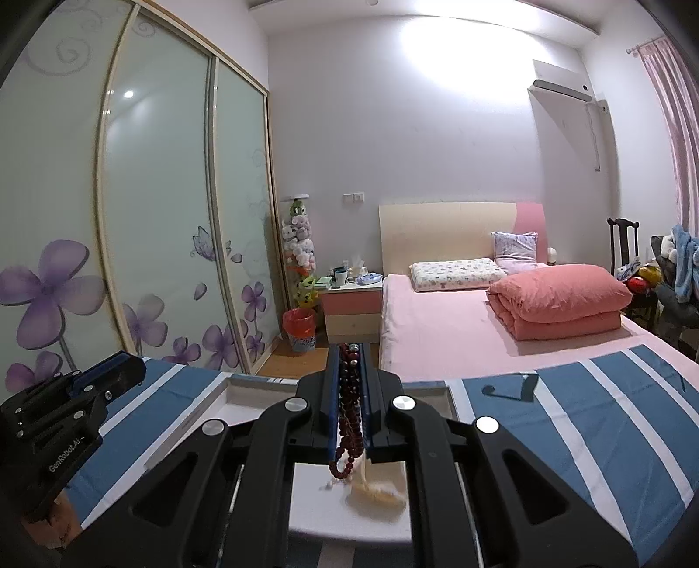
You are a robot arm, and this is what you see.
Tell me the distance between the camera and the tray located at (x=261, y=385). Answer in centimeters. 36
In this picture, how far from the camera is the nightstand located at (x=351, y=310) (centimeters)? 200
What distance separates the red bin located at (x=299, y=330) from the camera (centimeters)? 197
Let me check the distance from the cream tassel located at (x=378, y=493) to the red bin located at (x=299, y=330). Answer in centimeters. 183
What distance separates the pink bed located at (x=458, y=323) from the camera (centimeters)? 125
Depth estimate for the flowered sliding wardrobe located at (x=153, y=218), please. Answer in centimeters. 96
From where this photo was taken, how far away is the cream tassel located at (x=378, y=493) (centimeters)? 18
